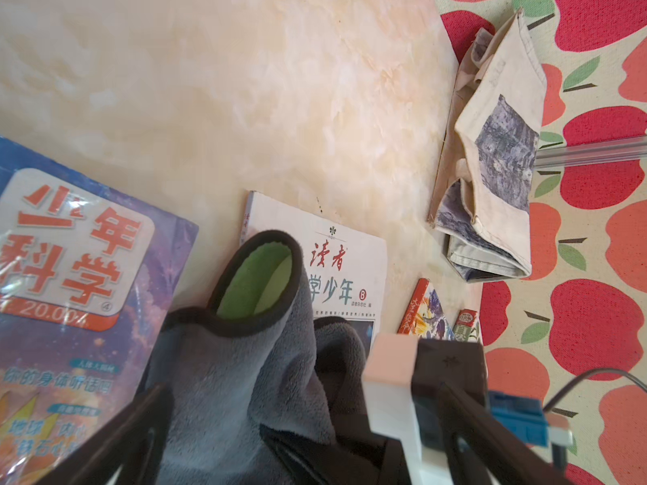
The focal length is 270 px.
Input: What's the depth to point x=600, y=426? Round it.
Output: Roughly 55 cm from the viewpoint.
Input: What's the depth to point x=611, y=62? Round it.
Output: Roughly 49 cm from the viewpoint.
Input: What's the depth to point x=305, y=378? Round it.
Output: Roughly 17 cm from the viewpoint.
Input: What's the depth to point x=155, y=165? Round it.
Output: Roughly 14 cm from the viewpoint.
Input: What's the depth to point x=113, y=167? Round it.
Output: Roughly 13 cm from the viewpoint.
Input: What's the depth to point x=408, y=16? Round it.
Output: Roughly 35 cm from the viewpoint.
